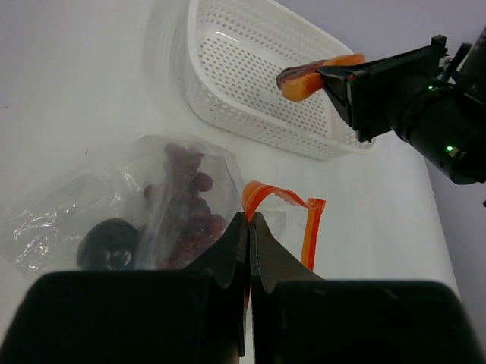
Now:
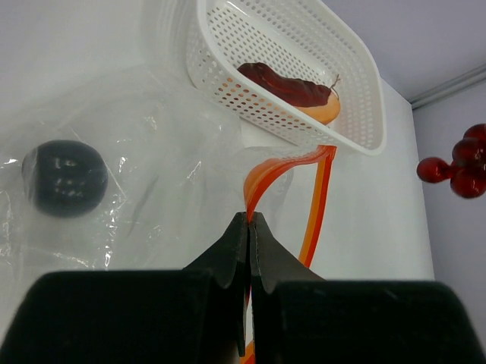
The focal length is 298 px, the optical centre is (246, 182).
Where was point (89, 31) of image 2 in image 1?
[100, 81]
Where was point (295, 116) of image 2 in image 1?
[287, 129]
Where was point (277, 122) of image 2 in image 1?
[273, 136]
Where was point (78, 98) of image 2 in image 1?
[97, 140]
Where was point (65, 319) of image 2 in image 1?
on the gripper
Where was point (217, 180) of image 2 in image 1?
[225, 195]
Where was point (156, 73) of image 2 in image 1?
[160, 108]
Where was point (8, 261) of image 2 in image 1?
hidden
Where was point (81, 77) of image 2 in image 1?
[98, 122]
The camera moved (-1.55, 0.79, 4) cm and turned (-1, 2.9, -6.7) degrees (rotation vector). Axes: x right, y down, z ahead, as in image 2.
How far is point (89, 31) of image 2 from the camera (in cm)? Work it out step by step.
In image 1: (100, 81)
Lens distortion: small
With the camera's turn undone = (100, 81) rotated by (1, -2.9, 6.7) degrees = (93, 55)
Parallax in y = 55 − 31 = 24 px
Pixels from centre = 55 − 182 = -127 px
Depth = (focal length × move down − pixels from centre × move ahead) ÷ parallax = (298 × 0.79 − (-127) × 4) ÷ 24 = (235.42 − (-508)) ÷ 24 = 743.42 ÷ 24 = 31.0 cm
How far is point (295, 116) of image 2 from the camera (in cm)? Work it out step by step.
In image 1: (287, 129)
Lens distortion: small
With the camera's turn undone = (287, 129) rotated by (1, -2.9, 6.7) degrees = (278, 128)
Parallax in x = 278 − 295 = -17 px
Pixels from centre = 278 − 246 = 32 px
Depth = (focal length × move right − pixels from centre × move ahead) ÷ parallax = (298 × (-1.55) − 32 × 4) ÷ (-17) = (-461.9 − 128) ÷ (-17) = -589.9 ÷ (-17) = 34.7 cm
